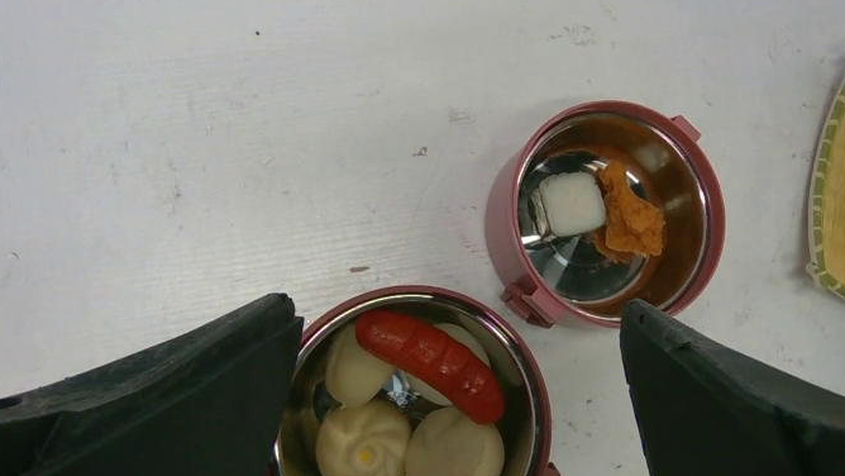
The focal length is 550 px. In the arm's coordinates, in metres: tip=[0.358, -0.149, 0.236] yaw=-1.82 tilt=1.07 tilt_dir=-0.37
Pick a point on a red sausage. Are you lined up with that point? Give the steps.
Red sausage: at (397, 338)
Going straight down, the gripper lands at: (406, 322)
Offset right in the picture ≈ -0.004 m
Offset up in the picture ≈ -0.008 m
Picture right, in the arm's axes = (cos(yaw), sin(yaw)) = (cos(-1.82), sin(-1.82)) = (-0.247, -0.969)
Picture up, in the arm's axes = (-sin(yaw), cos(yaw)) = (0.969, -0.247)
Move = offset right · picture right + offset up · picture up = -0.004 · (-0.247, -0.969) + (-0.008) · (0.969, -0.247) = (-0.007, 0.006) m
Target = tip + move = (0.358, -0.149) + (-0.007, 0.006) = (0.351, -0.143) m
Distance to move = √((-0.007)² + 0.006²) = 0.009 m
Lined up (within 0.02 m)? 0.009 < 0.02, so yes
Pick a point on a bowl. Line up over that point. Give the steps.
Bowl: at (610, 127)
Going straight down, the gripper lands at: (406, 322)
Offset right in the picture ≈ 0.135 m
Offset up in the picture ≈ 0.133 m
Picture right, in the arm's axes = (cos(yaw), sin(yaw)) = (cos(-1.82), sin(-1.82)) = (-0.247, -0.969)
Picture up, in the arm's axes = (-sin(yaw), cos(yaw)) = (0.969, -0.247)
Move = offset right · picture right + offset up · picture up = 0.135 · (-0.247, -0.969) + 0.133 · (0.969, -0.247) = (0.096, -0.164) m
Target = tip + move = (0.358, -0.149) + (0.096, -0.164) = (0.454, -0.313) m
Distance to move = √(0.096² + (-0.164)²) = 0.190 m
Already lined up (within 0.02 m)? 0.190 ≥ 0.02, so no
